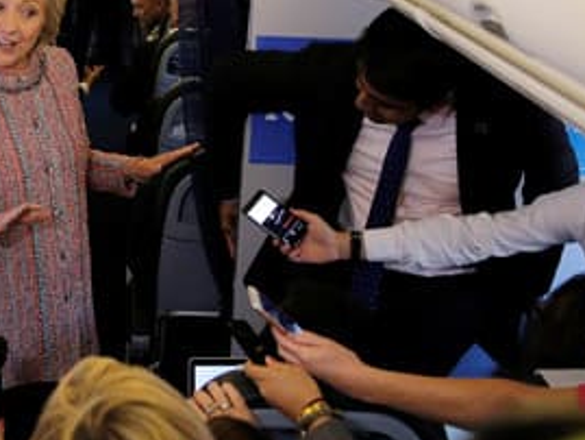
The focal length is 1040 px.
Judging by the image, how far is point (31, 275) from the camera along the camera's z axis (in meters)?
2.68

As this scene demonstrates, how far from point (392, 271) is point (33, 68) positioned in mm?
1205

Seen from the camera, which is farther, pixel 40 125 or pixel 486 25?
pixel 40 125

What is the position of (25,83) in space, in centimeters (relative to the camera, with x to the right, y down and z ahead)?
(-69, -35, 263)

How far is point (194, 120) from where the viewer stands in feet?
12.6

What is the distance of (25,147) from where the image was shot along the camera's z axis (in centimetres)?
261

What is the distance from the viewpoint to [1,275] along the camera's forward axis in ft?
8.67

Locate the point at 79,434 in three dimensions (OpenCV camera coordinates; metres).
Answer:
(-0.25, 0.25, 1.21)

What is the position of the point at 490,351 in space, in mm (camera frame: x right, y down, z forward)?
(603, 407, 3285)

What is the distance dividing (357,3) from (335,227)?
80 cm

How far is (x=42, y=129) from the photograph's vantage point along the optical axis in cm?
264

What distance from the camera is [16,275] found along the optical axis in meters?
2.66

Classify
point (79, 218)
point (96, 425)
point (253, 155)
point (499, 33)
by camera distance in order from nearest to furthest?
point (96, 425), point (499, 33), point (79, 218), point (253, 155)

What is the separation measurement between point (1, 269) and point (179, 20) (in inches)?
73.1

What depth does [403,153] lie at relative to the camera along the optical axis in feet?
9.70

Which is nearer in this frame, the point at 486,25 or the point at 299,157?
the point at 486,25

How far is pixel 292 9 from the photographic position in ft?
11.5

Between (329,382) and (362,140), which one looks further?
(362,140)

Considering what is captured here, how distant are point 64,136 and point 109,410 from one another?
1572 mm

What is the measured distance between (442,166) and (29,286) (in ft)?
3.91

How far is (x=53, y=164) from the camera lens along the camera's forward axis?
8.70 ft

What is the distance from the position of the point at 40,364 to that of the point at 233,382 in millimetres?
726

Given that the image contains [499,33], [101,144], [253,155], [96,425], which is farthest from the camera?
[101,144]
